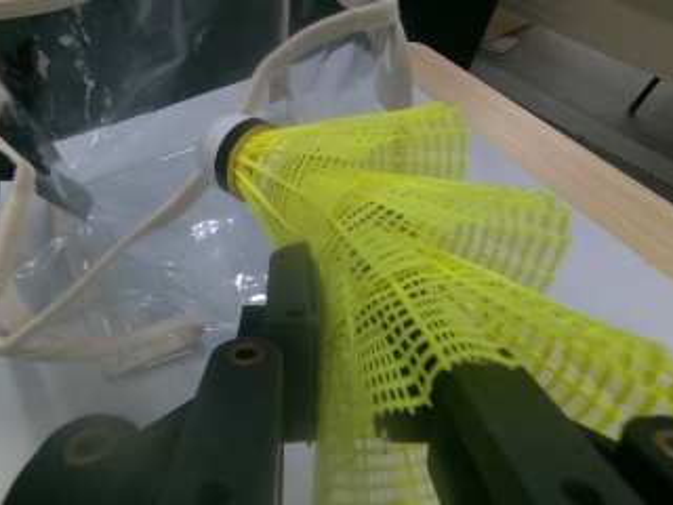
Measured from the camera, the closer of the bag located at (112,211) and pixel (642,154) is the bag located at (112,211).
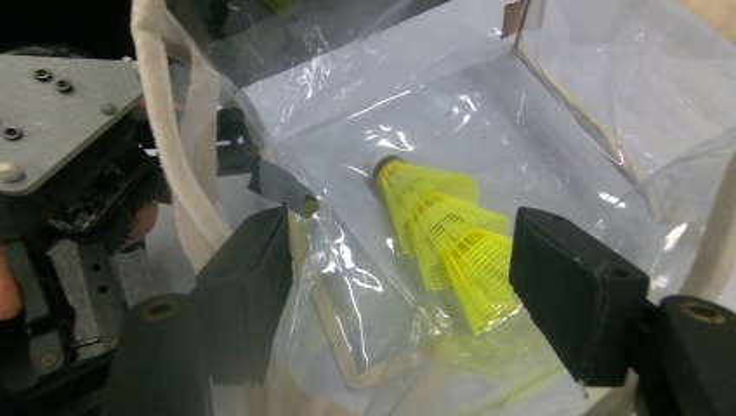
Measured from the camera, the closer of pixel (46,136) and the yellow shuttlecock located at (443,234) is pixel (46,136).
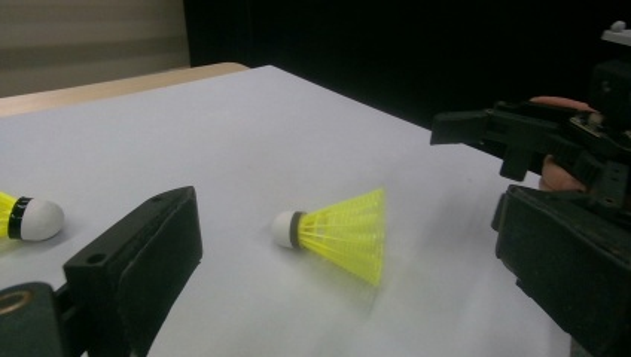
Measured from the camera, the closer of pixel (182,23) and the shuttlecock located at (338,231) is the shuttlecock located at (338,231).
